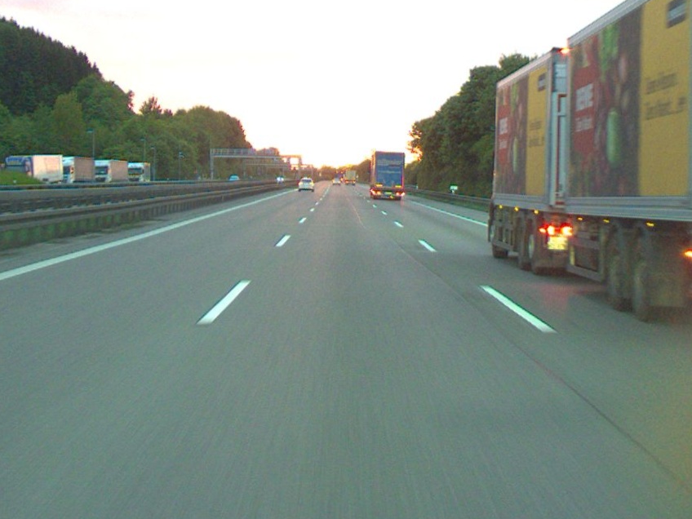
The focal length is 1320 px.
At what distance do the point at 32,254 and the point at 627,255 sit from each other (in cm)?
1491

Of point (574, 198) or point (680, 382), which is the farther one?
point (574, 198)

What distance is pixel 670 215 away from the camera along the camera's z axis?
46.4 ft

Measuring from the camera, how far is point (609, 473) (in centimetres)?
727

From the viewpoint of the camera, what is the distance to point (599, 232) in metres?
18.6

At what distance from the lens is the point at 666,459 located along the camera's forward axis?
7713 mm

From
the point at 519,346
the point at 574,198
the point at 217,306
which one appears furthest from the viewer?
the point at 574,198

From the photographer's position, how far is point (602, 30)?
1763 centimetres

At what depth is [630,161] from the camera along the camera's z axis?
1594cm

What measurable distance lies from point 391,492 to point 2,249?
20.9 m

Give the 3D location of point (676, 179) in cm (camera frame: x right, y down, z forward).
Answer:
(349, -81, 1378)

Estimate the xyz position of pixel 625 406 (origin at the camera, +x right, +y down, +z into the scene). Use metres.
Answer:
(2.01, 1.01, 9.51)

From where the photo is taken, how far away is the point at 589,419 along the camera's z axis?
29.9 feet

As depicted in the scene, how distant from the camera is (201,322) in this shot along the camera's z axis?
15088mm

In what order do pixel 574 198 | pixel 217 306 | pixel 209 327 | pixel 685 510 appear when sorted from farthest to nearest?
pixel 574 198, pixel 217 306, pixel 209 327, pixel 685 510

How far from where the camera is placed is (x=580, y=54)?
2058cm

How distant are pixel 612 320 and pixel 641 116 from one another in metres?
2.45

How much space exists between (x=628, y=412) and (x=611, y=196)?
7956 millimetres

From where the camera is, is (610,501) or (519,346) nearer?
(610,501)

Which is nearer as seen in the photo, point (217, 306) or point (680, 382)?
point (680, 382)

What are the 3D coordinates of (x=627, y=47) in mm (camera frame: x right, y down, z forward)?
(3492, -2492, 16105)

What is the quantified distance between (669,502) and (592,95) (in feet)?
39.8

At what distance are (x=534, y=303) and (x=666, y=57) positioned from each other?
5.01 metres
